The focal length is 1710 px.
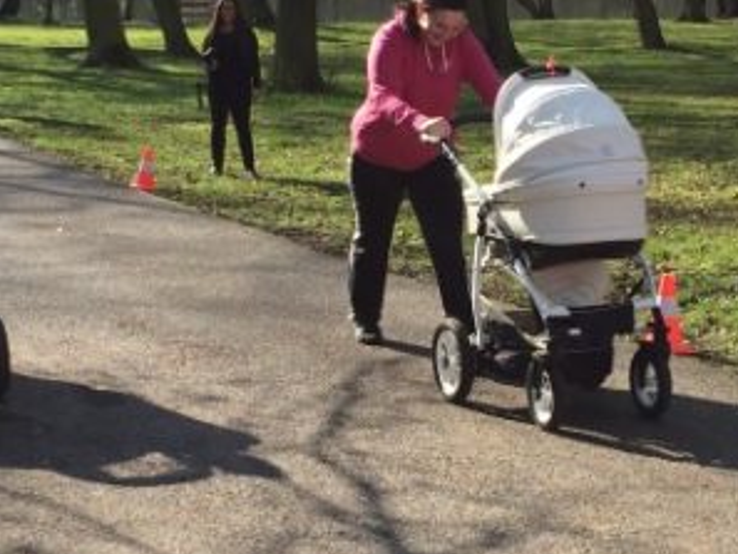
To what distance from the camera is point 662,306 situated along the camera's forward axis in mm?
7422

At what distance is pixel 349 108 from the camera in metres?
22.7

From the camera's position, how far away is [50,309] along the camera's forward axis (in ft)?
32.7

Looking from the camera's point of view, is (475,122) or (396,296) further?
(475,122)

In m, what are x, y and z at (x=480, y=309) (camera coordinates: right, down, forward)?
(0.50, 0.14, 7.61)

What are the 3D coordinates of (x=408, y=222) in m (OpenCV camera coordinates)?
(0.31, -0.42, 13.14)

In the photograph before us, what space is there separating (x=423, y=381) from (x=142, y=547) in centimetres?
256

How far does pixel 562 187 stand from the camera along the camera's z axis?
6.98m

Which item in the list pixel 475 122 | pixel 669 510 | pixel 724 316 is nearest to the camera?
pixel 669 510

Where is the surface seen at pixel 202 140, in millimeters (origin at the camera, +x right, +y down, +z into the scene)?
(-1830, -1519, 19205)

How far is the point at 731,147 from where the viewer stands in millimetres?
17580

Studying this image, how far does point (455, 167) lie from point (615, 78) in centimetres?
2043

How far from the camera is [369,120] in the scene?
808 cm

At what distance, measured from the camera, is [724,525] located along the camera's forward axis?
5.88 meters

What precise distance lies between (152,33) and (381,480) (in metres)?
37.8

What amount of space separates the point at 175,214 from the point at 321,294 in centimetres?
367

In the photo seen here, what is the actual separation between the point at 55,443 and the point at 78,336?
7.00 ft

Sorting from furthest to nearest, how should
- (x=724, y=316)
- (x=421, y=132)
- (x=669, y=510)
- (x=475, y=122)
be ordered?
(x=475, y=122) → (x=724, y=316) → (x=421, y=132) → (x=669, y=510)

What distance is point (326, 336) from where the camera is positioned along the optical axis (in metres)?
9.22

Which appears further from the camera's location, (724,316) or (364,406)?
(724,316)

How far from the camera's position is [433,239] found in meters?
8.23

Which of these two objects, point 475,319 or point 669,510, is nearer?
point 669,510

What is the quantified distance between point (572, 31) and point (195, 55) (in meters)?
11.3
